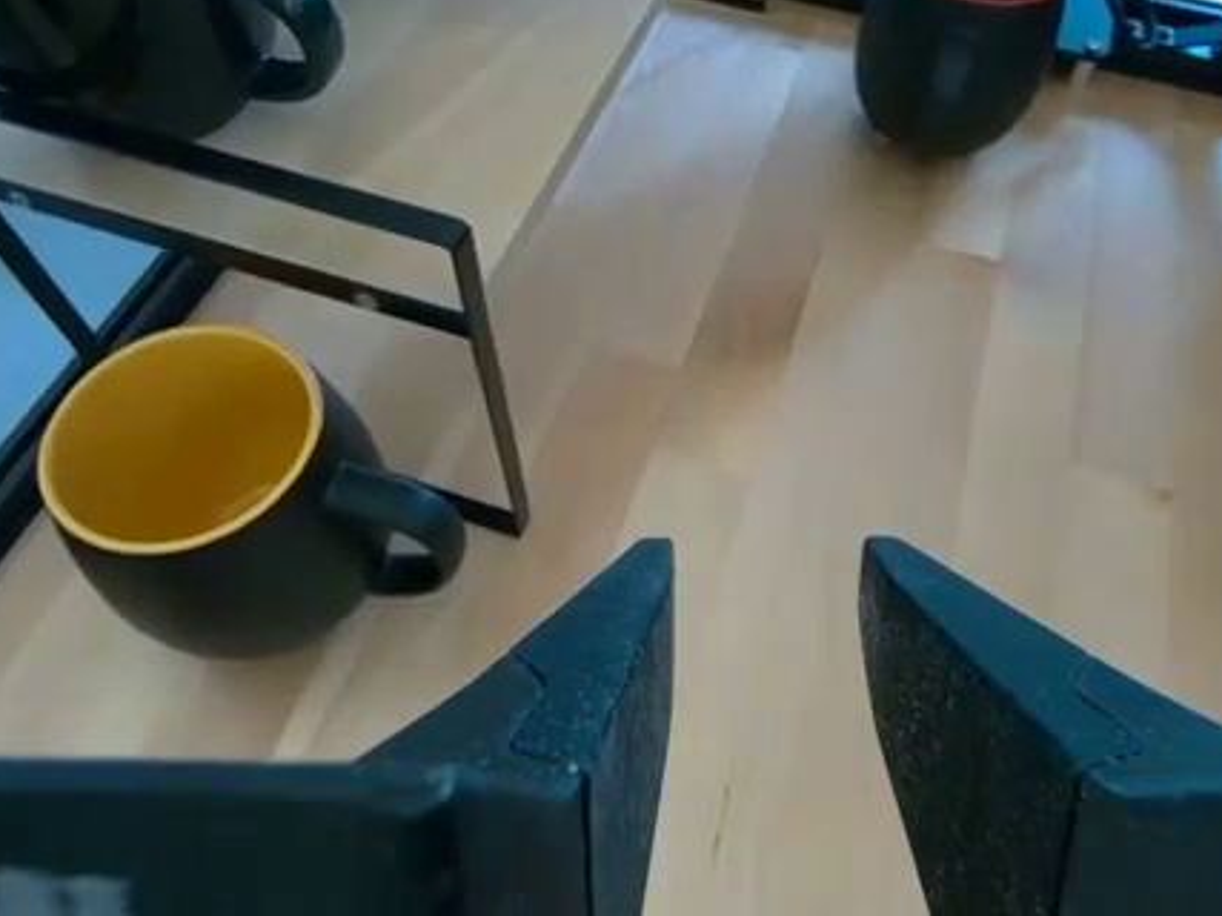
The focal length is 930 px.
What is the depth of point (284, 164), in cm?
30.3
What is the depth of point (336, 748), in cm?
34.6
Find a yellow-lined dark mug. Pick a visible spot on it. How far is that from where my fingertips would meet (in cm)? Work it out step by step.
Where the fingertips would meet: pixel (763, 572), depth ~ 11.0 cm
Yellow-lined dark mug: pixel (207, 505), depth ~ 34.9 cm
Ahead = object depth - fingertip depth = 34.9 - 11.0 = 23.9 cm
Right of the fingertips ~ -18.8 cm
Down from the fingertips ~ 1.7 cm
Distance = sqrt(ahead**2 + right**2 + down**2) = sqrt(23.9**2 + (-18.8)**2 + 1.7**2) = 30.5 cm
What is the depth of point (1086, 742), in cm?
6.1
